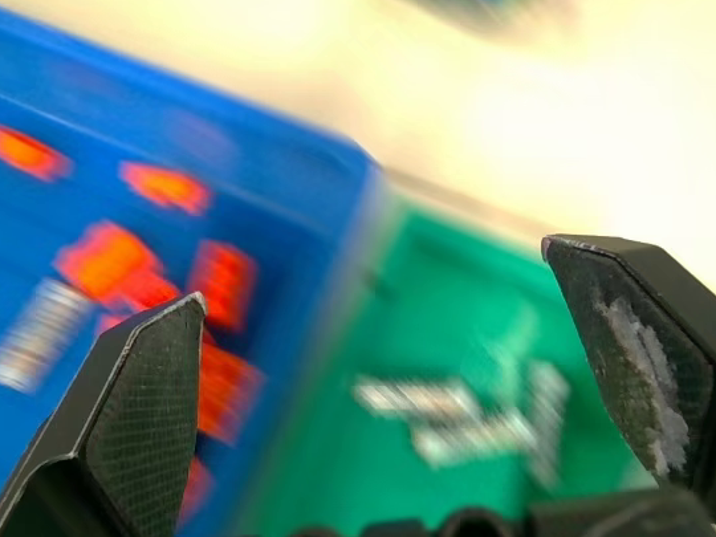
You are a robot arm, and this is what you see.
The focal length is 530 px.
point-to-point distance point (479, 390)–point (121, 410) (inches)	7
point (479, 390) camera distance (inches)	9
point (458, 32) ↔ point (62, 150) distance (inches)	9
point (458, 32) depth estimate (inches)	12
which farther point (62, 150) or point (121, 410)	point (62, 150)
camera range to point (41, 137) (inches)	9
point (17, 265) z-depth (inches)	8
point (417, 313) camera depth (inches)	9
